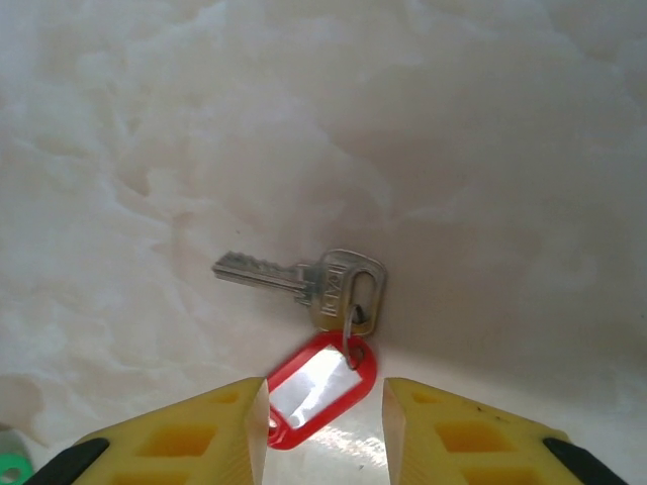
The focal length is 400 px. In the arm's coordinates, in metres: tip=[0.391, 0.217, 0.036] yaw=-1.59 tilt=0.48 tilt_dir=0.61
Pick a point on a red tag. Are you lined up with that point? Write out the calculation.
Red tag: at (322, 381)
Where the gripper would land: (348, 364)
Offset right in the image ≈ -0.008 m
Offset up in the image ≈ -0.007 m
Image right, in the arm's axes = (cos(yaw), sin(yaw)) = (cos(-1.59), sin(-1.59)) = (-0.019, -1.000)
Image up, in the arm's axes = (-sin(yaw), cos(yaw)) = (1.000, -0.019)
Move = offset right × image right + offset up × image up = -0.008 × (-0.019, -1.000) + (-0.007) × (1.000, -0.019) = (-0.007, 0.008) m
Target = tip + move = (0.391, 0.217) + (-0.007, 0.008) = (0.384, 0.225) m
Distance to move = √((-0.007)² + 0.008²) = 0.011 m
Lined up (within 0.02 m)? 0.011 < 0.02, so yes
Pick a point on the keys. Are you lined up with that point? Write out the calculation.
Keys: at (303, 278)
Where the gripper would land: (348, 364)
Offset right in the image ≈ -0.014 m
Offset up in the image ≈ 0.024 m
Image right, in the arm's axes = (cos(yaw), sin(yaw)) = (cos(-1.59), sin(-1.59)) = (-0.019, -1.000)
Image up, in the arm's axes = (-sin(yaw), cos(yaw)) = (1.000, -0.019)
Move = offset right × image right + offset up × image up = -0.014 × (-0.019, -1.000) + 0.024 × (1.000, -0.019) = (0.024, 0.014) m
Target = tip + move = (0.391, 0.217) + (0.024, 0.014) = (0.415, 0.231) m
Distance to move = √(0.024² + 0.014²) = 0.028 m
Lined up (within 0.02 m)? 0.028 ≥ 0.02, so no
